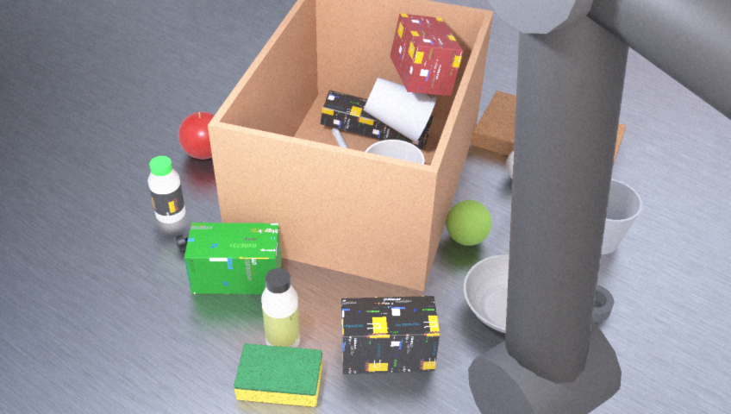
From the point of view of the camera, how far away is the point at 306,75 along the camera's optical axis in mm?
1337

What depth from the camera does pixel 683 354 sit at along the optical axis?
1037 mm

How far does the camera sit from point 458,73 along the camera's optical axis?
131.5cm

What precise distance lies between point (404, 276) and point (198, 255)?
281 mm

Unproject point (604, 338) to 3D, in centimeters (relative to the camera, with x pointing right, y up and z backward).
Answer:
(22.8, -12.5, -75.5)

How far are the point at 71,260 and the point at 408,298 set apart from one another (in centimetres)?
49.5

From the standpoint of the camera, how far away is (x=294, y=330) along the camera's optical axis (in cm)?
100.3

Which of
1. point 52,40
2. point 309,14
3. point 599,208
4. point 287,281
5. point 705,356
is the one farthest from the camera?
point 52,40

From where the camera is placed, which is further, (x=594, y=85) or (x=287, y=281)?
(x=287, y=281)

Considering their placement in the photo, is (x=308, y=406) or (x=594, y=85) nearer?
(x=594, y=85)

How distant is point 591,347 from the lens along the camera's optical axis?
0.748m

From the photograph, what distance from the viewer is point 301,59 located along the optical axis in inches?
50.87

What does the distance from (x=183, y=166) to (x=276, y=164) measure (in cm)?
31.9

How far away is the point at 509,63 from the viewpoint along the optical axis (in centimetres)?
152.4

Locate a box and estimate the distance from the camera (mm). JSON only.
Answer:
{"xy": [425, 54], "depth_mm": 1140}

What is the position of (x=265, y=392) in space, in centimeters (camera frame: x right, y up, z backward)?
(-12.0, -22.3, -95.6)

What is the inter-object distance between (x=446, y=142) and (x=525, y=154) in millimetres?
396

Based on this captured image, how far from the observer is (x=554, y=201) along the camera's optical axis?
0.605 meters
